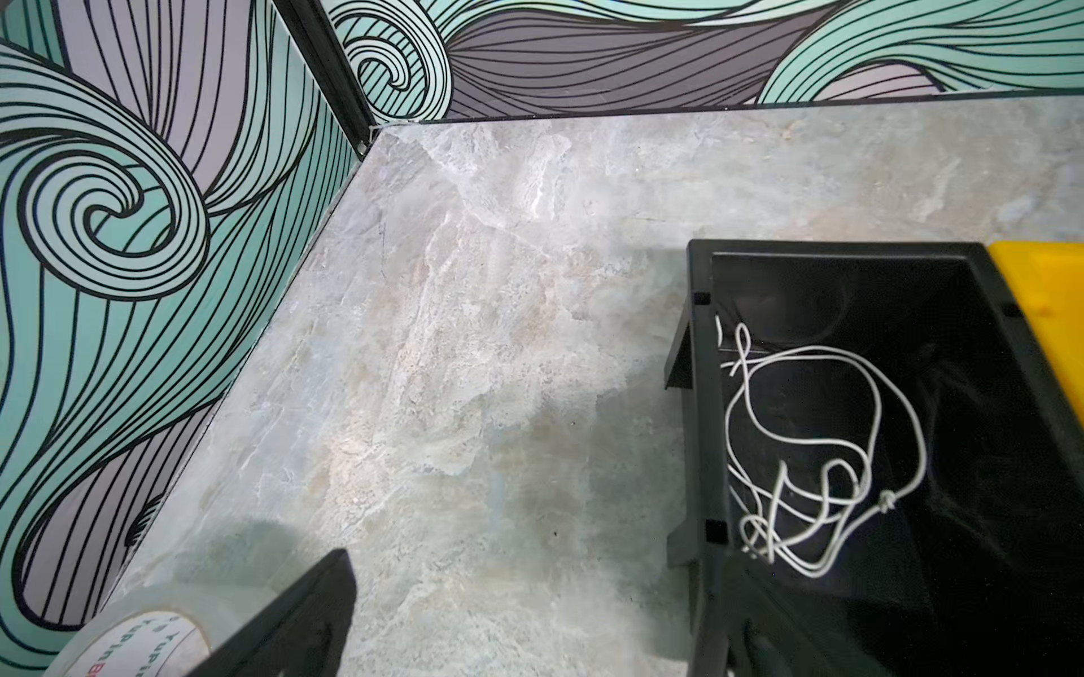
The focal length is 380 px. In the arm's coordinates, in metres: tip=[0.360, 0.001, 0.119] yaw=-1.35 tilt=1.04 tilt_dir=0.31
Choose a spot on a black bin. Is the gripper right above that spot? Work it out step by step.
Black bin: pixel (701, 381)
Where the gripper would land: (565, 586)
Gap right in the image ≈ 0.063 m
Gap up in the image ≈ 0.061 m
Image right, in the arm's axes = (cos(yaw), sin(yaw)) = (cos(-1.35), sin(-1.35)) = (0.219, -0.976)
Image up, in the arm's axes = (-sin(yaw), cos(yaw)) = (0.976, 0.219)
Move = gap right × image right + gap up × image up = 0.063 × (0.219, -0.976) + 0.061 × (0.976, 0.219) = (0.073, -0.048) m
New position = tip + move = (0.360, 0.001) + (0.073, -0.048) = (0.433, -0.047) m
Distance to move = √(0.073² + (-0.048)²) = 0.087 m
Lined up (within 0.02 m)? 0.087 ≥ 0.02, so no
